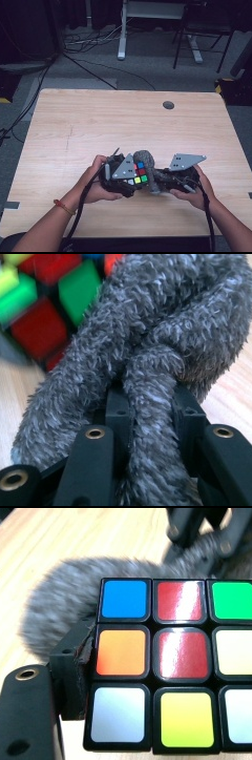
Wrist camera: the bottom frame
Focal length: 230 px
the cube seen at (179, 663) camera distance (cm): 8
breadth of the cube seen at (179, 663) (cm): 2
